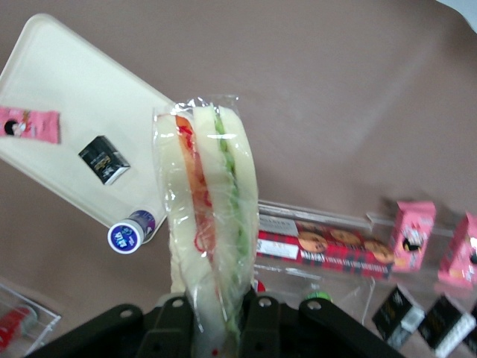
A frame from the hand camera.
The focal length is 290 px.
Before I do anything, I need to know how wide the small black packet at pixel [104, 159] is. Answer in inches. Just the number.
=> 2.9
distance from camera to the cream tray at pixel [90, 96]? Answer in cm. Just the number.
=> 50.9
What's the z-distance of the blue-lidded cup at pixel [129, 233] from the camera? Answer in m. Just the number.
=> 0.463
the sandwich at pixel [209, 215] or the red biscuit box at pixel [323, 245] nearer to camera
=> sandwich
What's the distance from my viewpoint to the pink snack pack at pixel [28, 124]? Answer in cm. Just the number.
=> 48.7
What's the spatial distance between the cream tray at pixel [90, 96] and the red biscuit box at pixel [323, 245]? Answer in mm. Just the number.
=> 470
